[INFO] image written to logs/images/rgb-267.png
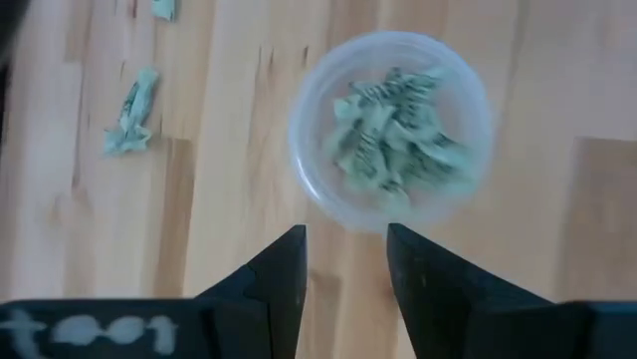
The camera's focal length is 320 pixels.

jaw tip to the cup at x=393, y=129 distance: 0.080 metres
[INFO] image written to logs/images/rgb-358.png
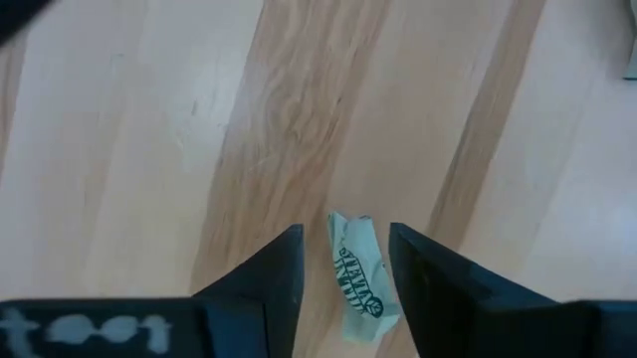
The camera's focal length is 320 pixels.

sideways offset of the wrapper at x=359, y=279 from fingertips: right 0.005 metres
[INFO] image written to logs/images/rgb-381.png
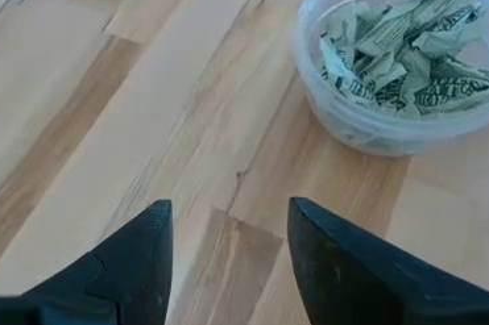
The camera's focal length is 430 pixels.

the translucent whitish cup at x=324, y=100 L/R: right
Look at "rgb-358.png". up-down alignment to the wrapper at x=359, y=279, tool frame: down 0.025 metres
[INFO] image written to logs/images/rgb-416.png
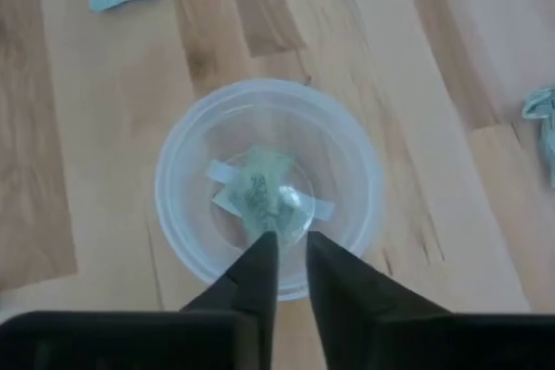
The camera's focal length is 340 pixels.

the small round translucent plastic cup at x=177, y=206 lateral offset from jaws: left 0.050 metres
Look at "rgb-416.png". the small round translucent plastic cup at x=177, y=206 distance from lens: 0.156 metres
